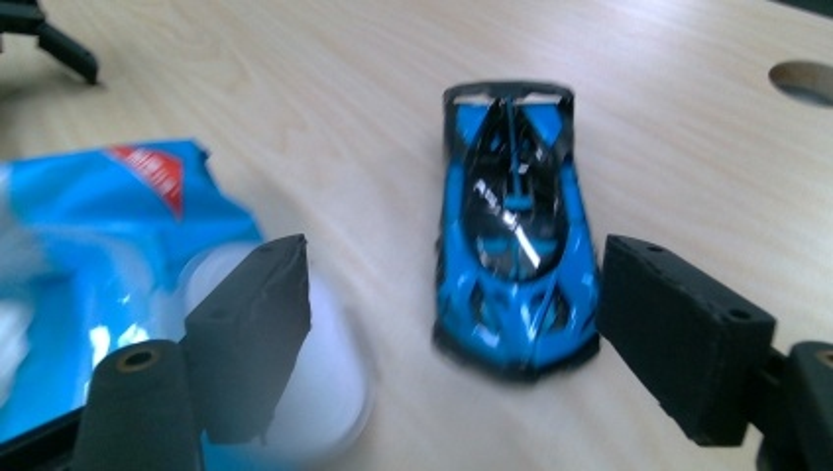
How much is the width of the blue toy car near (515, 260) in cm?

6.1 cm, roughly.

